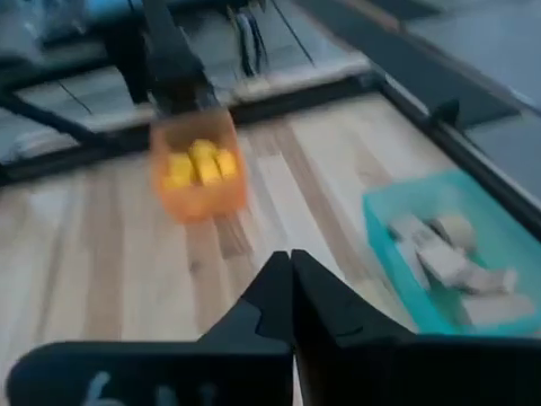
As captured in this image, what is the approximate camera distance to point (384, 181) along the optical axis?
20.92 inches

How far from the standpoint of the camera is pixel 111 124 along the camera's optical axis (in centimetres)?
73.4

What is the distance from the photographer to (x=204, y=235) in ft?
1.62

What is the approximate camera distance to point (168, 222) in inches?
20.39

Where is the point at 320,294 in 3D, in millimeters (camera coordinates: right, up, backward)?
(10, -19, -76)

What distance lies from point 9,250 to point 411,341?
2.036 ft

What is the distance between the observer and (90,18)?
87.0cm

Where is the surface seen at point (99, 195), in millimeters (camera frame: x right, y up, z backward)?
(-280, 12, -579)

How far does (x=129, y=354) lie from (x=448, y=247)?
41.8cm

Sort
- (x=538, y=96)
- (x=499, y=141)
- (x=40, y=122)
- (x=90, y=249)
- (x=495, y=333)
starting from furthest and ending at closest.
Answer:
1. (x=538, y=96)
2. (x=499, y=141)
3. (x=40, y=122)
4. (x=90, y=249)
5. (x=495, y=333)

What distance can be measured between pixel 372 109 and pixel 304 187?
234 mm

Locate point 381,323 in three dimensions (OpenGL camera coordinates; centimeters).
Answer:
(1.9, -2.1, -6.4)

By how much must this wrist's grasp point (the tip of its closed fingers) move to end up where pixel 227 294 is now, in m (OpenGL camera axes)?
(-0.055, -0.088, -0.315)

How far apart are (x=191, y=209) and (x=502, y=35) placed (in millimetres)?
3454

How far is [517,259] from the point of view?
384 mm

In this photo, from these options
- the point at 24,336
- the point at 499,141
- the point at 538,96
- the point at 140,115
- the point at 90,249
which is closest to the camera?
the point at 24,336

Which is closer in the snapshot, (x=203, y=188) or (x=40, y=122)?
(x=203, y=188)

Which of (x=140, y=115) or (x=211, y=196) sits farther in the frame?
(x=140, y=115)

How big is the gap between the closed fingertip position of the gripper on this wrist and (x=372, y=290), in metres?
0.33

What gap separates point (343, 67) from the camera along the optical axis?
79.0cm

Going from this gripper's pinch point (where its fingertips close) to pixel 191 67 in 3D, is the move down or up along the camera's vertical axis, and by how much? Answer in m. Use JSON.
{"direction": "up", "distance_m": 0.233}

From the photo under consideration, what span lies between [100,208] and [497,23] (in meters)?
3.76

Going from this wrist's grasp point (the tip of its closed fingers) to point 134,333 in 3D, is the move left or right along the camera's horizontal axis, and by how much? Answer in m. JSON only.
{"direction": "left", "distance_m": 0.157}

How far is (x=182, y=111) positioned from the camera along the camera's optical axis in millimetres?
628

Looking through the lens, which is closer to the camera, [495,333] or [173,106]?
[495,333]

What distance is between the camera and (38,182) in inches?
24.58

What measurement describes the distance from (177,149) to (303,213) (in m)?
0.27
